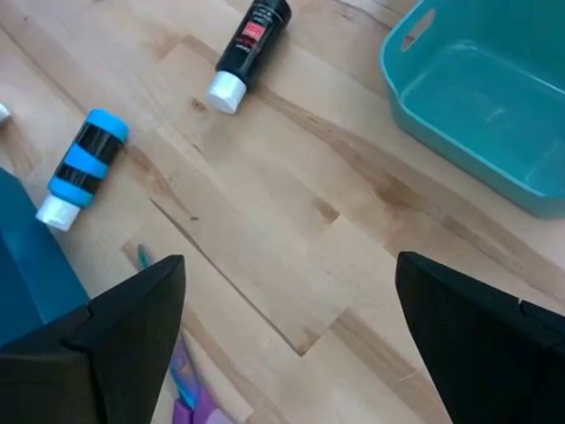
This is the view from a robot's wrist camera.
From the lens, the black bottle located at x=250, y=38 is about 293 millimetres away.
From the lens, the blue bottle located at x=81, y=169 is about 291 millimetres away.
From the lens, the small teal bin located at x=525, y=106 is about 261 millimetres away.
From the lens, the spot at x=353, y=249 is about 257 millimetres away.
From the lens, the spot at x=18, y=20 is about 414 millimetres away.
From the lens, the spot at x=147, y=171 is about 311 millimetres away.
